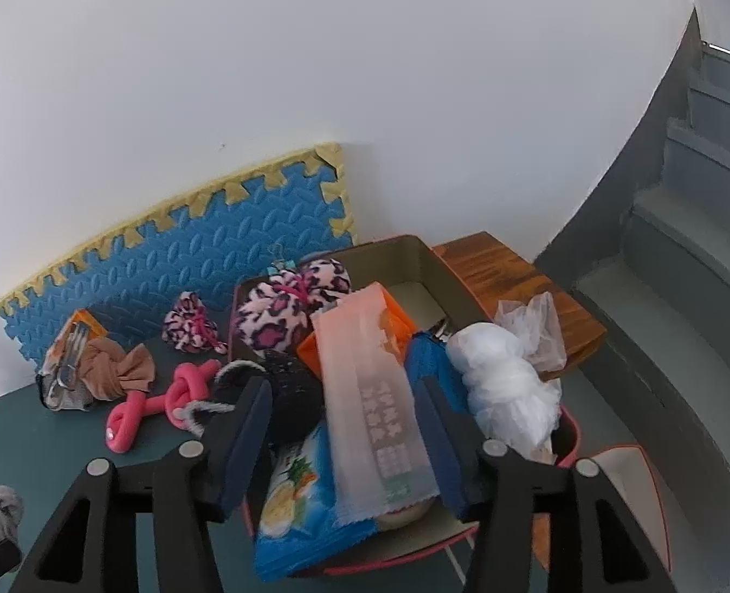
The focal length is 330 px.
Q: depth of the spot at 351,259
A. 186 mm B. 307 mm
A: B
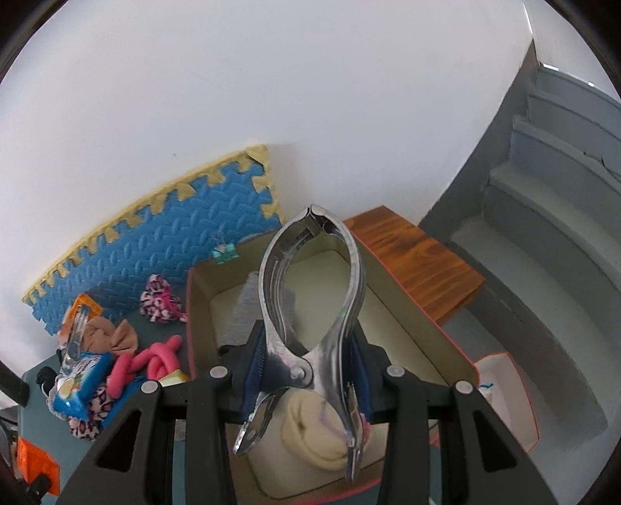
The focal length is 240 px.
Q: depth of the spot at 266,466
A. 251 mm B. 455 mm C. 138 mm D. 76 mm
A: C
